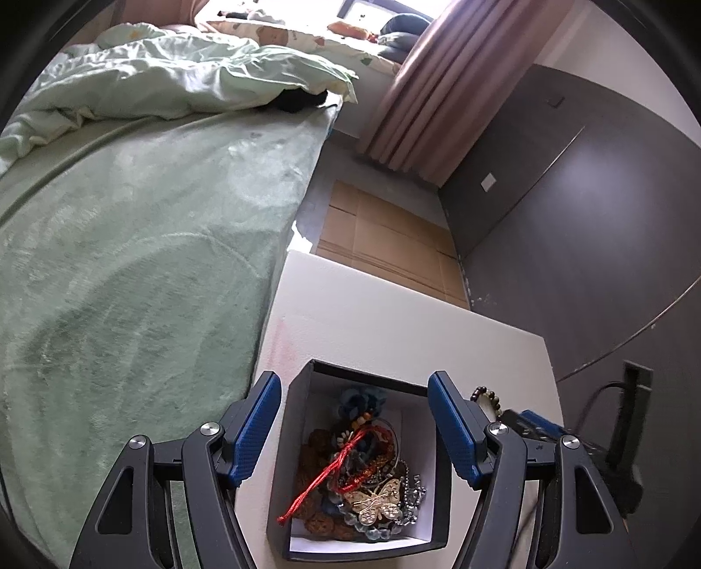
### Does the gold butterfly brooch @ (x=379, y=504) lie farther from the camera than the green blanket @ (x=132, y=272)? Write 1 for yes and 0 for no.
0

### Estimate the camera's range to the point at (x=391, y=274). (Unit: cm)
99.4 cm

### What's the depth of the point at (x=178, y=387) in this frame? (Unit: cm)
15.3 cm

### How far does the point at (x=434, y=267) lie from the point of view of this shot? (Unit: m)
1.142 m

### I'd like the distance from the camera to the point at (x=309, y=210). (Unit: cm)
101.5 cm

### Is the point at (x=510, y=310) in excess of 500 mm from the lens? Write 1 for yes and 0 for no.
1

